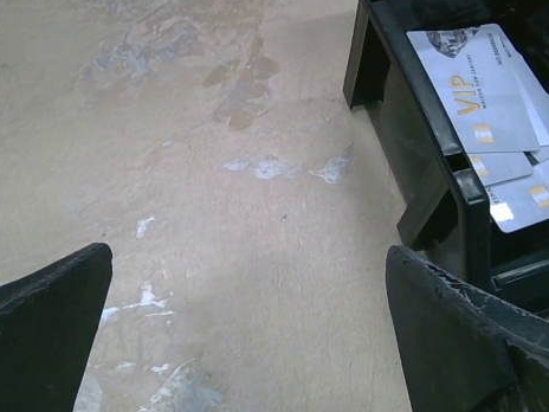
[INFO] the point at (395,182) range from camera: 249 mm
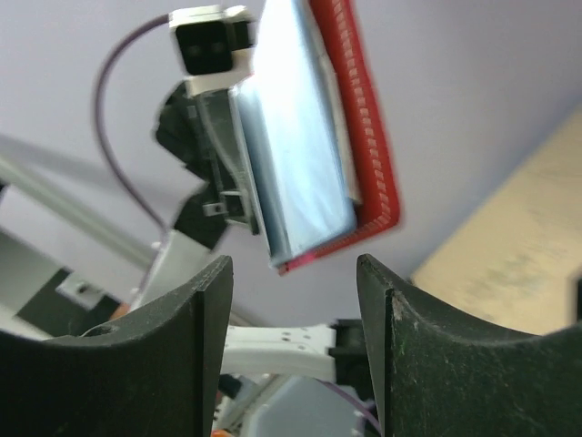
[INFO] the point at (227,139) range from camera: 252 mm
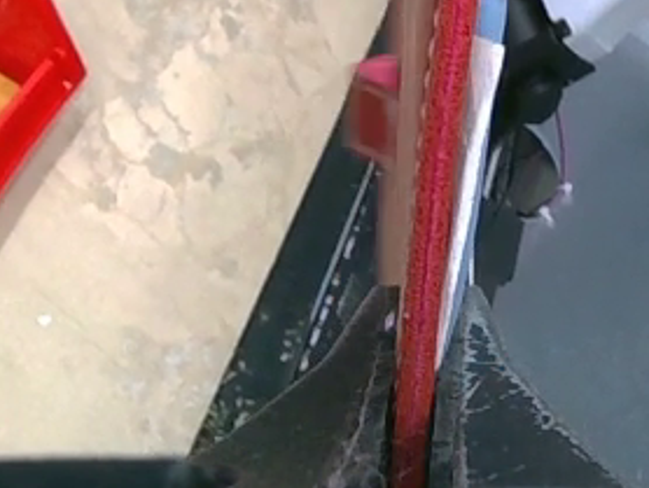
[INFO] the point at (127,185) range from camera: 557 mm
